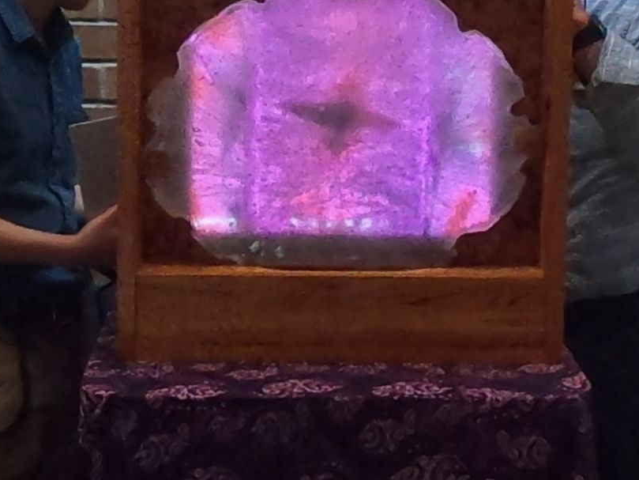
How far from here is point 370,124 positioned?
167 cm

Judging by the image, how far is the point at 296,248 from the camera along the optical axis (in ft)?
5.58

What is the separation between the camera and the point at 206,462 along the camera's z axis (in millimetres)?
1681

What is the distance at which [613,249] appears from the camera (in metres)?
2.07

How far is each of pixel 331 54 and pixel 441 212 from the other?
0.70 ft

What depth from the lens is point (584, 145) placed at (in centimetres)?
204

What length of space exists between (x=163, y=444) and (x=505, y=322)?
40 cm

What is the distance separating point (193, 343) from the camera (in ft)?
5.64

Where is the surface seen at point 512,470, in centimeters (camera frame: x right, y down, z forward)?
(21, 25, 169)

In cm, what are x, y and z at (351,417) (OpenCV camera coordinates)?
(3, 19, 167)

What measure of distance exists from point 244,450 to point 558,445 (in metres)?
0.34

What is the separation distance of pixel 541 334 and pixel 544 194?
0.52 feet

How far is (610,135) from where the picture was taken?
75.8 inches

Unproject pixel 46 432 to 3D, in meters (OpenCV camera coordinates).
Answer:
(-0.36, 0.25, 2.02)

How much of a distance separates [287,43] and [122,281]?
12.7 inches

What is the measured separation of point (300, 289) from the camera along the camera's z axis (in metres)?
1.70

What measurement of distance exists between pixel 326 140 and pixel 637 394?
0.70 meters

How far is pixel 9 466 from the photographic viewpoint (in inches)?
78.0
